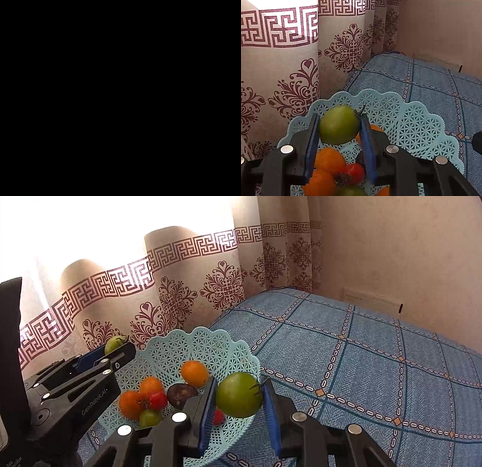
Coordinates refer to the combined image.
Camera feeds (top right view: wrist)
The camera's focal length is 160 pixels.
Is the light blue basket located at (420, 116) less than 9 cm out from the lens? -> no
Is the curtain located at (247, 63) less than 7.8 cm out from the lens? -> no
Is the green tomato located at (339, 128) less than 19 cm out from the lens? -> yes
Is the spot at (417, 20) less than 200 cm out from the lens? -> yes
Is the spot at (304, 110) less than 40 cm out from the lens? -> yes
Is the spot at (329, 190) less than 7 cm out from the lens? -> no
